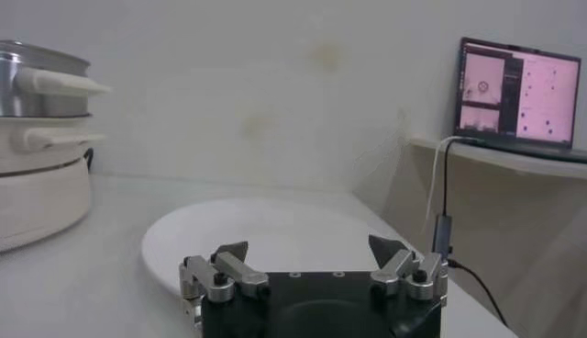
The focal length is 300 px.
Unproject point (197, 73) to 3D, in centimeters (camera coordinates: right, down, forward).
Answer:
(-21.6, -22.1, 66.3)

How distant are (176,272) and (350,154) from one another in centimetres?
54.2

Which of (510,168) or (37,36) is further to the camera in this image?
(37,36)

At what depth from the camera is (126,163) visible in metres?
0.68

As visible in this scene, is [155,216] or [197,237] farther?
[155,216]

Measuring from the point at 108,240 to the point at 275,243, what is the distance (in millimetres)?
215

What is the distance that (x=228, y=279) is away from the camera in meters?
0.15

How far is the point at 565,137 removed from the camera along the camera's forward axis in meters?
0.79

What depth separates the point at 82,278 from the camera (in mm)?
303

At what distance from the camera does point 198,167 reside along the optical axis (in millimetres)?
701

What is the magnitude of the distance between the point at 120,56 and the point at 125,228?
1.388ft

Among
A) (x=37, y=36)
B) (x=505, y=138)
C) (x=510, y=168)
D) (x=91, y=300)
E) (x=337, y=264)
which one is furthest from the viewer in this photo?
(x=505, y=138)

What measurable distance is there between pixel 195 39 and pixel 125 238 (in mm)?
454

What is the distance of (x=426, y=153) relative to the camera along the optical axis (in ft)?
2.54

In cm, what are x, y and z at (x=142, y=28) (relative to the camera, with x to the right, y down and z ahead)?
(-33.0, -31.3, 64.6)

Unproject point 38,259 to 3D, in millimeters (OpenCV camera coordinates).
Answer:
(-280, 93, 326)

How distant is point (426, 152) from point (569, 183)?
429 mm

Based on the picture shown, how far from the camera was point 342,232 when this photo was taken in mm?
462

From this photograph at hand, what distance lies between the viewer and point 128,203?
0.52 metres

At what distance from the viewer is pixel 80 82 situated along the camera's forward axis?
1.119ft

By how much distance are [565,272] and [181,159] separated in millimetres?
1124

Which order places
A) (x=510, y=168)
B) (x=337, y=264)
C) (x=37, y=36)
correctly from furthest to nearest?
(x=37, y=36)
(x=510, y=168)
(x=337, y=264)
